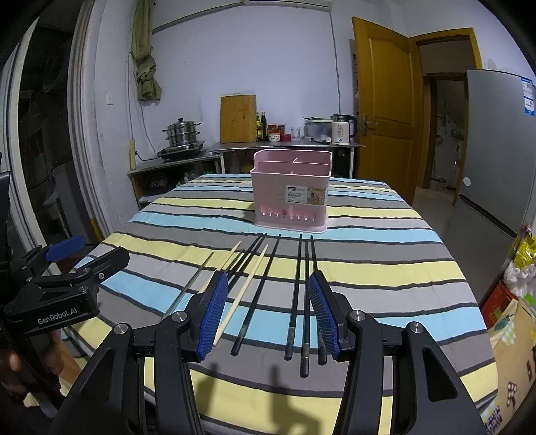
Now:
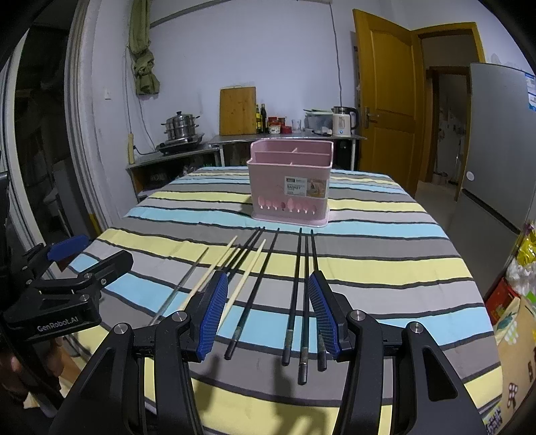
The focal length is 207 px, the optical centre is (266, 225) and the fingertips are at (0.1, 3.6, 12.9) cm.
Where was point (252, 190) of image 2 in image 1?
[254, 198]
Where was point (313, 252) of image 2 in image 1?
[313, 256]
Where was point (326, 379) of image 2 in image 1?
[326, 373]
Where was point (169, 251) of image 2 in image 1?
[175, 255]
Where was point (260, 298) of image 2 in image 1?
[264, 299]
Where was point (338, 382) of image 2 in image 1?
[337, 376]
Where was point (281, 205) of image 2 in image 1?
[282, 212]
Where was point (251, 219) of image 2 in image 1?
[253, 225]
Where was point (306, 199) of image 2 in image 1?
[306, 206]
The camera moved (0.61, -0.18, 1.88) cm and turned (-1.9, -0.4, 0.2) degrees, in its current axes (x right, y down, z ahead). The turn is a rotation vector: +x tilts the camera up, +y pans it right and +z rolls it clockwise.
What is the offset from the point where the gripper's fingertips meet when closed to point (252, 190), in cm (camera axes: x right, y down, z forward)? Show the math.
Same point in image 1: (254, 198)
Lens distortion: small
With the camera's turn undone = (254, 198) rotated by (1.9, 0.4, -0.2) degrees = (255, 191)
Shift in x = 255 - 252 = 3 px, too small to triangulate
Estimated depth ≈ 37.4 cm
Right of the camera = (x - centre x) * depth / focal length = (252 - 266) * 37.4 / 207 = -2.5 cm
Down from the camera = (y - centre y) * depth / focal length = (190 - 225) * 37.4 / 207 = -6.3 cm
Offset = (right, down, depth) - fingertips = (-2.5, -6.3, 37.4) - (0.1, 3.6, 12.9) = (-2.6, -9.9, 24.5) cm
Would the fingertips close on that exact spot? no
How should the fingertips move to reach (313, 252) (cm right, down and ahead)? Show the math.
Same point in image 1: (313, 256)
Lens distortion: small
With the camera's turn undone = (313, 256) rotated by (1.9, 0.4, -0.2) degrees = (314, 249)
Shift in y = 249 - 252 = -3 px, too small to triangulate
Estimated depth ≈ 29.8 cm
Right of the camera ≈ 7.0 cm
Down from the camera ≈ 4.0 cm
Offset = (right, down, depth) - fingertips = (7.0, 4.0, 29.8) - (0.1, 3.6, 12.9) = (6.9, 0.4, 16.9) cm
Would the fingertips close on that exact spot? no
